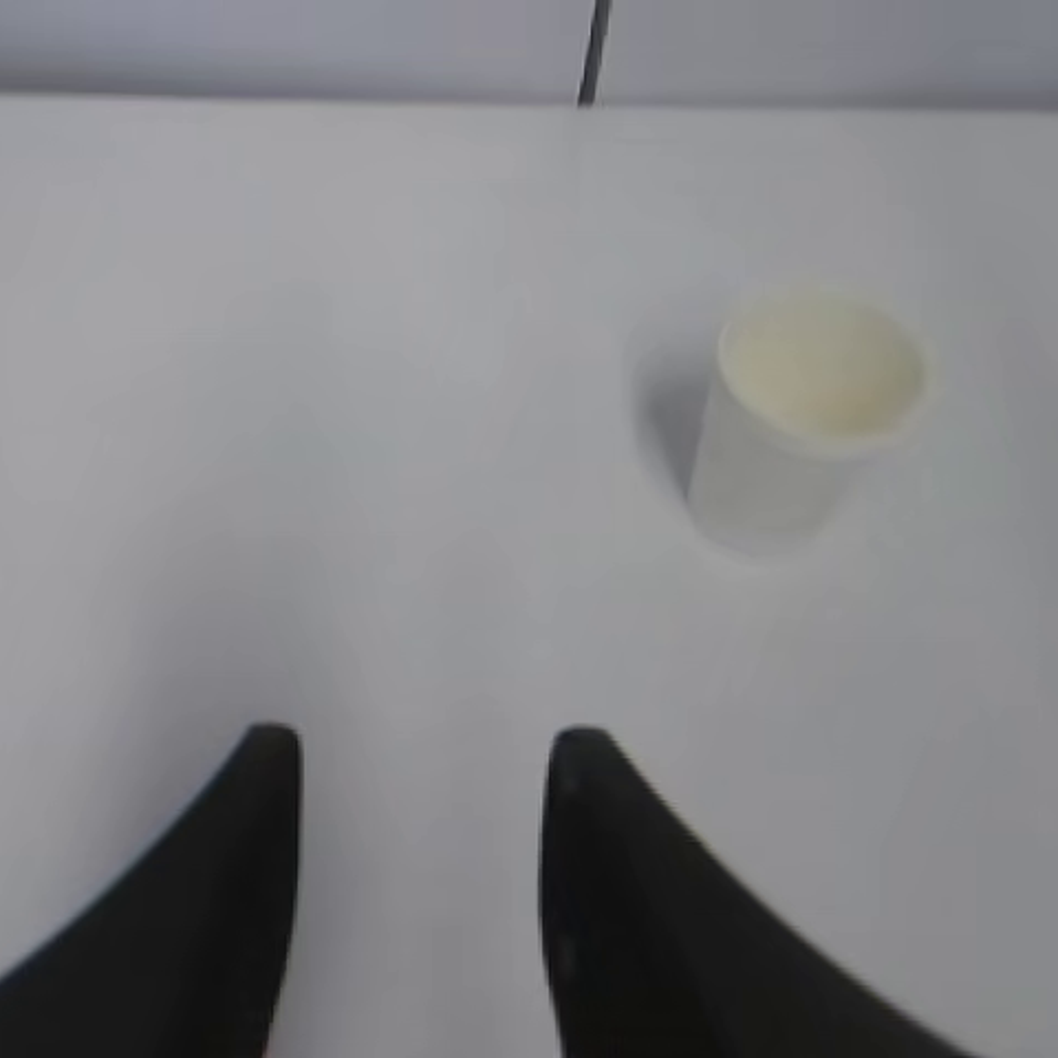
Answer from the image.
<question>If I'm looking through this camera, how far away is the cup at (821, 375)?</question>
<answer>About 0.402 m</answer>
